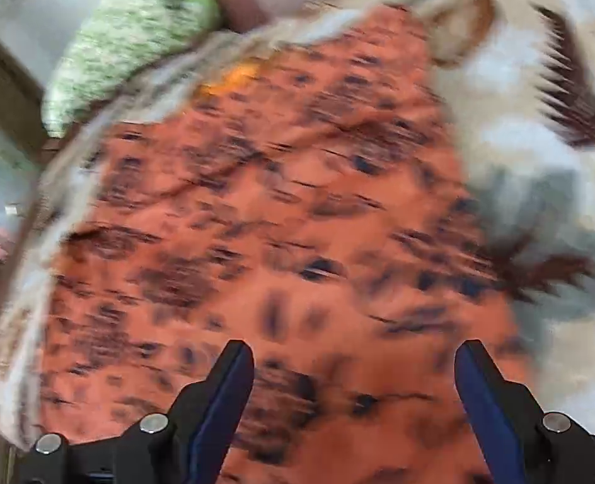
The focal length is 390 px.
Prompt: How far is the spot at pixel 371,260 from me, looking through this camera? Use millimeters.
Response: 226 millimeters from the camera.

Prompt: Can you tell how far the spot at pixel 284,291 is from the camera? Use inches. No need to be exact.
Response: I'd say 10 inches.

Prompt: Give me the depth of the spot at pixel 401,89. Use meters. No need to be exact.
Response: Somewhere near 0.30 meters.

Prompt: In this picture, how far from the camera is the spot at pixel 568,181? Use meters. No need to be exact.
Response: Approximately 0.19 meters.

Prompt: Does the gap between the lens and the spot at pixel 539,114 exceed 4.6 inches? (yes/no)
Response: Yes.

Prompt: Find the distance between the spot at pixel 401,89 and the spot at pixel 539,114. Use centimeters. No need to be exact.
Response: The distance is about 12 centimeters.

